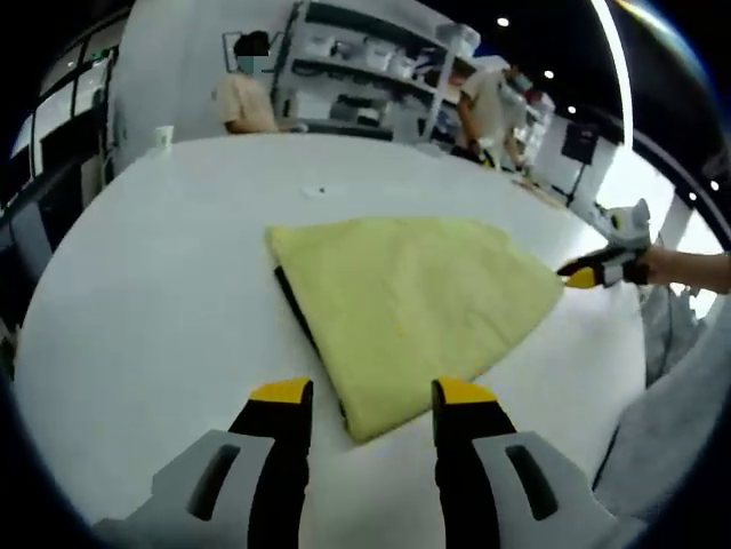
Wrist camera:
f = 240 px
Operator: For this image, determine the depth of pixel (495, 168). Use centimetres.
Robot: The camera is 137.0 centimetres from pixel (495, 168).
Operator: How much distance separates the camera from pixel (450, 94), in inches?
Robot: 81.8 inches or so.
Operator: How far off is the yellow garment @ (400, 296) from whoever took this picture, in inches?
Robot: The depth is 8.7 inches.
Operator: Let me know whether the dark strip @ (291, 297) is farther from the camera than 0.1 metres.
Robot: Yes
